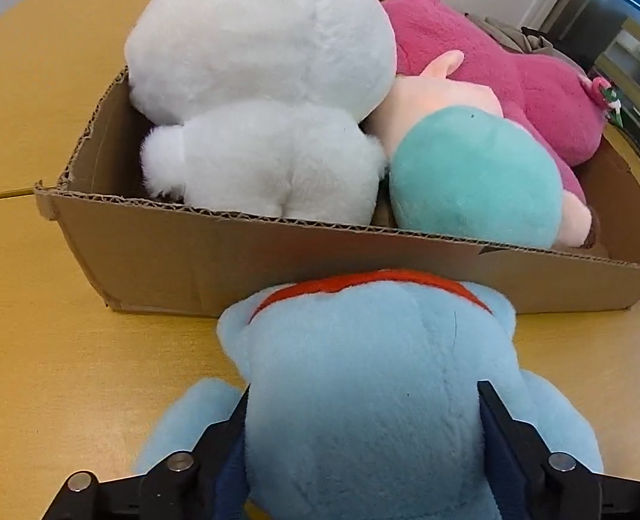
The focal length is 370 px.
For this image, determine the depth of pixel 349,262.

Pixel 349,262 is at a depth of 14.7 centimeters.

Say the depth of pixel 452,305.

The depth of pixel 452,305 is 11.6 centimeters.

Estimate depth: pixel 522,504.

From the lens, pixel 522,504 is about 5.8 centimeters away.

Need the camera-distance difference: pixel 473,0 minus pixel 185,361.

From the camera, pixel 473,0 is more distant than pixel 185,361 by 61.3 centimeters.

